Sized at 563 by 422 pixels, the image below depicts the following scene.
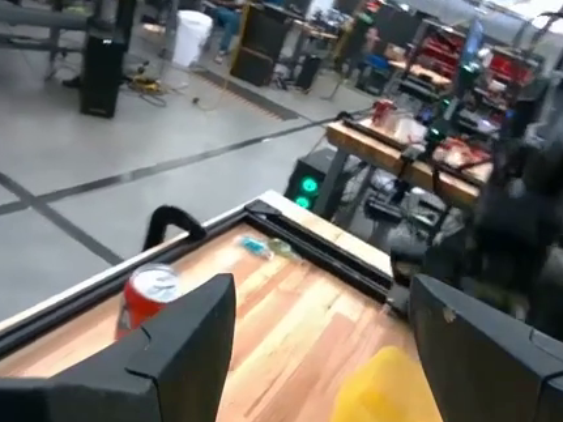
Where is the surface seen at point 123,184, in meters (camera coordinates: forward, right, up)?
(2.584, -0.958, 0.157)

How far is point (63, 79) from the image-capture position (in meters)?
3.773

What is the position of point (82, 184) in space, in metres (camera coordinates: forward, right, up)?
(2.431, -1.134, 0.148)

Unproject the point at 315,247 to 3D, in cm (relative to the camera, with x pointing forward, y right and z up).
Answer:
(81.5, 6.5, -7.1)

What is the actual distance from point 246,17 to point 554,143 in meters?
5.470

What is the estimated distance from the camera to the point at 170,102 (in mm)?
4201

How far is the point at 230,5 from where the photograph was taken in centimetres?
533.8

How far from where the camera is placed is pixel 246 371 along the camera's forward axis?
51.6 cm

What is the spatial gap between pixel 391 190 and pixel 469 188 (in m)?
1.399

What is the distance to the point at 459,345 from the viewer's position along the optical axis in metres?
0.080

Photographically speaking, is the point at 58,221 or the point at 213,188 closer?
the point at 58,221

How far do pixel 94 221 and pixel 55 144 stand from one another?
904 mm

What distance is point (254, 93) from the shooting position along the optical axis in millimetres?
5536

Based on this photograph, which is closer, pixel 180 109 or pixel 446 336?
pixel 446 336

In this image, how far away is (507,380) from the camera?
6.6cm

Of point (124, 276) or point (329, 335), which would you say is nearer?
point (124, 276)

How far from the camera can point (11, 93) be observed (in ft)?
10.440

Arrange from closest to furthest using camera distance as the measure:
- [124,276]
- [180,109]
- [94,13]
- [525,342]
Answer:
[525,342]
[124,276]
[94,13]
[180,109]

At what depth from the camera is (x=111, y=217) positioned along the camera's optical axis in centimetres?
224.5

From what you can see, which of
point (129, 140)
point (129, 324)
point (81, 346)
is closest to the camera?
point (129, 324)

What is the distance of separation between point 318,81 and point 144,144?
10.536ft

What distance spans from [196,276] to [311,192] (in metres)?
1.788

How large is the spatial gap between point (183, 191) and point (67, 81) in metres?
1.881
